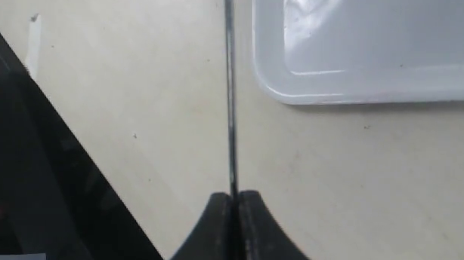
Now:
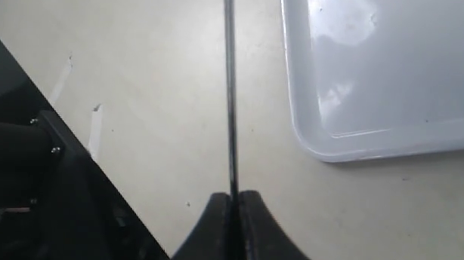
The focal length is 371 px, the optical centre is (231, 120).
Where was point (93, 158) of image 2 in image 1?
[31, 76]
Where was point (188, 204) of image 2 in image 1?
[135, 136]
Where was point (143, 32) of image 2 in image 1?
out of view
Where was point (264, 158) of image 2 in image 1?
[219, 93]
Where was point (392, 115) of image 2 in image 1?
[363, 56]
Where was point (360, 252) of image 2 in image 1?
[310, 199]
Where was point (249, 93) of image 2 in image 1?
[207, 15]
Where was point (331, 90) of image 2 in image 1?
[299, 20]
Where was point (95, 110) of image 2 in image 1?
[33, 20]
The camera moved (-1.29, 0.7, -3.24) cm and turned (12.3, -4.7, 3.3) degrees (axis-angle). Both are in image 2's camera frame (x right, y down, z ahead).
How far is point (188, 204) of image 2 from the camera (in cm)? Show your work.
In image 1: (135, 136)
Lens distortion: small
Without the rotation = (135, 136) rotated by (-12.3, 4.7, -3.3) degrees = (168, 222)
Shift in x = 168 - 188 = -20 px
Pixels from centre = 168 - 231 = -63 px
Depth = (focal length * move right - pixels from centre * move ahead) / shift = (371 * (-1.29) - (-63) * (-3.24)) / (-20) = (-478.59 - 204.12) / (-20) = -682.71 / (-20) = 34.1 cm
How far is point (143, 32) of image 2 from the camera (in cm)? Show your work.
In image 1: out of view, so can't triangulate
Estimated depth ~ 42.4 cm
